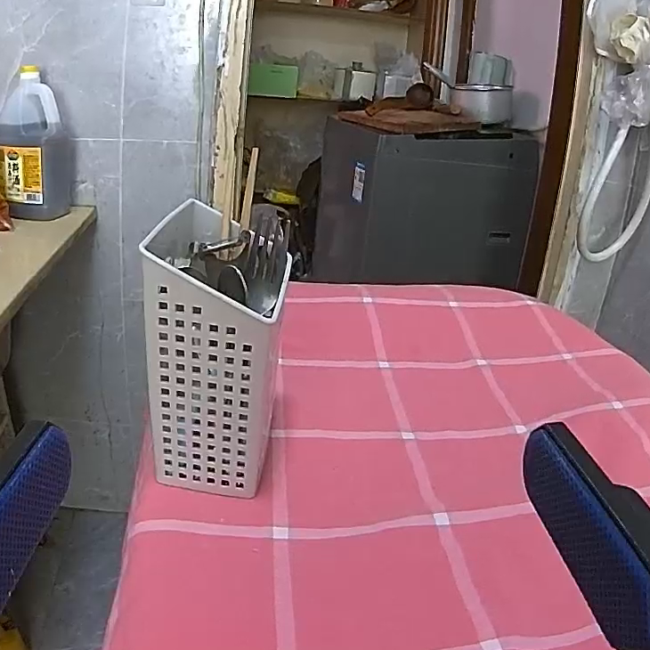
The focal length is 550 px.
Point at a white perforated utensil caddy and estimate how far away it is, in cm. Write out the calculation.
Pixel: (209, 350)
Opposite edges: (146, 339), (277, 355)
Apparent size = sqrt((277 - 146)^2 + (355 - 339)^2) = 132 px
Actual size: about 7.6 cm
Distance = focal length * actual size / apparent size = 550 * 7.6 / 132 = 31.7 cm
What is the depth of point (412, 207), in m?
1.384
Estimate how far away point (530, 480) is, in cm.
10.1
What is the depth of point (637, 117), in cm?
83.2
